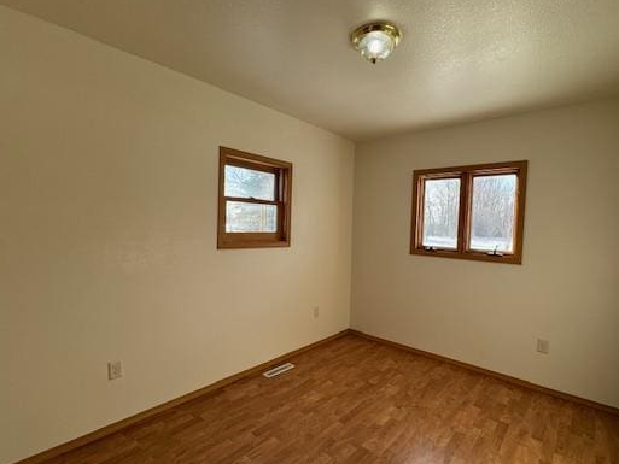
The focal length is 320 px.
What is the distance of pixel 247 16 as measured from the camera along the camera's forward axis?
65.0 inches

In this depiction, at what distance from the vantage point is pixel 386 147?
371cm

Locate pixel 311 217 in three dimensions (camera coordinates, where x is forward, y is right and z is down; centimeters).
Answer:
(348, 4, -16)

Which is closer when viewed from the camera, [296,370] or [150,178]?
[150,178]

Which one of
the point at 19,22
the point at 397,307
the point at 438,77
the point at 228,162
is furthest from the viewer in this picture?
the point at 397,307

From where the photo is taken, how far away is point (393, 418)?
2.26 metres

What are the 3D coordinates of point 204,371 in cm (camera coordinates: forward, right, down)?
(257, -83, 112)

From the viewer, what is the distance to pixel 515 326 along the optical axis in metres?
2.80

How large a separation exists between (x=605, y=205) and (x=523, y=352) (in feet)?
4.54

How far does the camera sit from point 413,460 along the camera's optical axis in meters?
1.84

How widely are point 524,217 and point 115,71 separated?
3.31 m

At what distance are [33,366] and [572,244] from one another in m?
3.79

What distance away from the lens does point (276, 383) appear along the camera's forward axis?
9.00 feet

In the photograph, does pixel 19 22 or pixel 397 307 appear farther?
pixel 397 307

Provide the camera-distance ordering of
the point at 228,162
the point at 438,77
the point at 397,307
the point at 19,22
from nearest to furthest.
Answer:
the point at 19,22 → the point at 438,77 → the point at 228,162 → the point at 397,307

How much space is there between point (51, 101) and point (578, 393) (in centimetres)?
419

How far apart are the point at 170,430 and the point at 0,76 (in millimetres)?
2242

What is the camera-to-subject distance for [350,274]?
13.3 feet

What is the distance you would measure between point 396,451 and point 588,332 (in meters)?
1.85

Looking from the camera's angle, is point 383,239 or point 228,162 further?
point 383,239

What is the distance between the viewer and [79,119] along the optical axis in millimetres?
1910

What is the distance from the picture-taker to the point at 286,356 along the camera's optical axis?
3.27 m

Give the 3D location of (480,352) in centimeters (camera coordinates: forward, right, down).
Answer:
(301, 166, 116)
